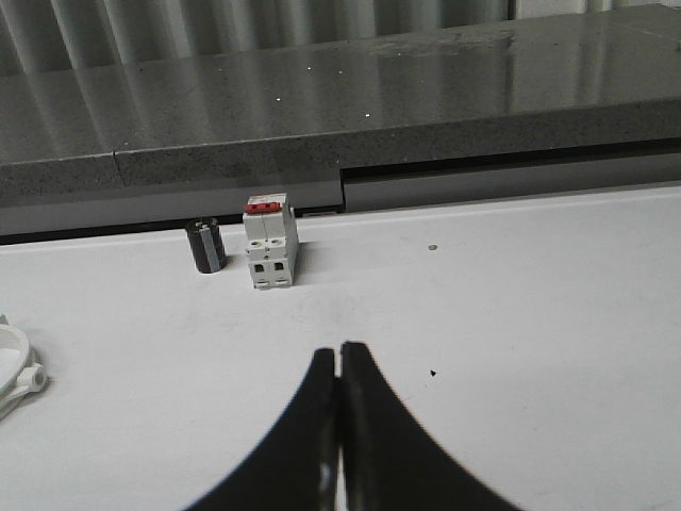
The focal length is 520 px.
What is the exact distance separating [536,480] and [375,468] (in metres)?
0.249

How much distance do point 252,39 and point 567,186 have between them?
0.774m

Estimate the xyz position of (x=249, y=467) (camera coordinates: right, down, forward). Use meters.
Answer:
(-0.012, 0.030, 0.071)

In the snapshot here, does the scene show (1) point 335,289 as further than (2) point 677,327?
Yes

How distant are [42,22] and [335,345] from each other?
1.090 metres

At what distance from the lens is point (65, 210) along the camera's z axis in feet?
1.938

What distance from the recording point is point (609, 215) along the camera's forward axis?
0.508 m

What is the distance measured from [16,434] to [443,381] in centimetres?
28.3

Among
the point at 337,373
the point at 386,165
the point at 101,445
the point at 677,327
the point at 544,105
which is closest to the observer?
the point at 337,373

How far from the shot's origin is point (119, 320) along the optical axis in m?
0.447

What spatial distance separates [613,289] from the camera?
410mm

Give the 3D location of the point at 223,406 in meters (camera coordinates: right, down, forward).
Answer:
(-0.075, 0.108, 0.349)

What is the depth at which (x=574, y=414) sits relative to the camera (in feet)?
1.022

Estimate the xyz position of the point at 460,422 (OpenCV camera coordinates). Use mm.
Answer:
(74, 107, 315)

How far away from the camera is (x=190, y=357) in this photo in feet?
1.299

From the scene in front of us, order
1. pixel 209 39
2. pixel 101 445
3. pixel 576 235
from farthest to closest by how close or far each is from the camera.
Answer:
1. pixel 209 39
2. pixel 576 235
3. pixel 101 445

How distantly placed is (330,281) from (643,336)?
0.788 ft

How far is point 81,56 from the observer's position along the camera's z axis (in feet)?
3.703

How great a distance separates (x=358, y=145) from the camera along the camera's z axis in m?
0.526

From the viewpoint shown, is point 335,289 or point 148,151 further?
point 148,151

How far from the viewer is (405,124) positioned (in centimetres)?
52.0

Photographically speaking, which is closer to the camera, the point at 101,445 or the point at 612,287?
the point at 101,445

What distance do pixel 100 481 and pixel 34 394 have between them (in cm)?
11.1
